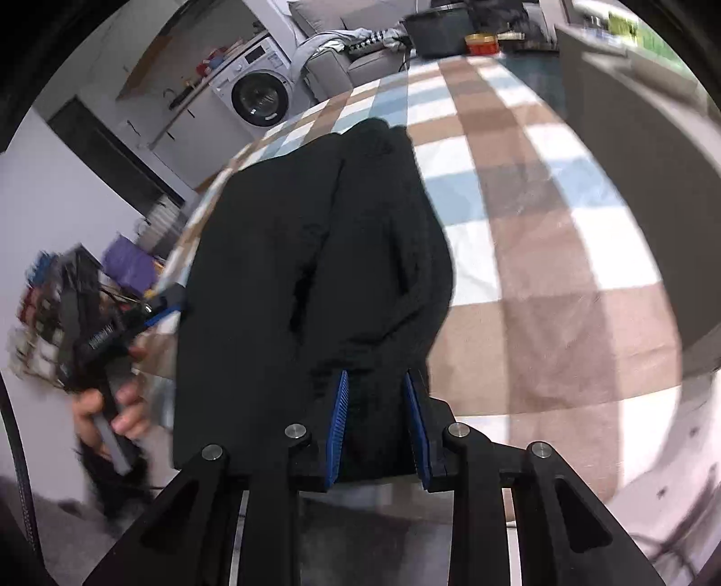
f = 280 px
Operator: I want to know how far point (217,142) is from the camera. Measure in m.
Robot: 2.014
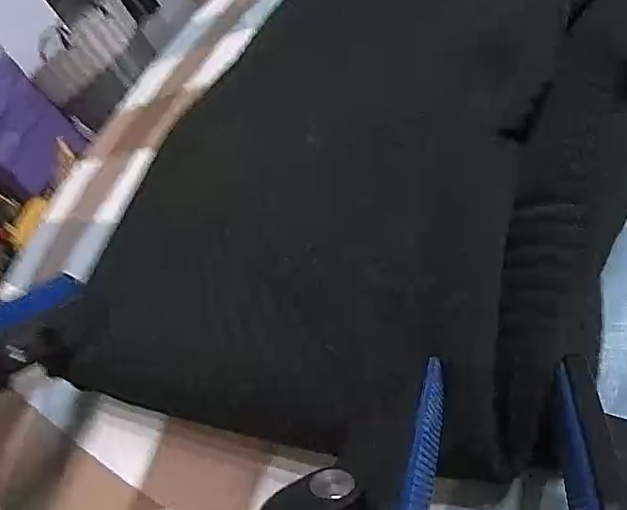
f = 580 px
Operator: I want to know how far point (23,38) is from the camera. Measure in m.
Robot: 1.900
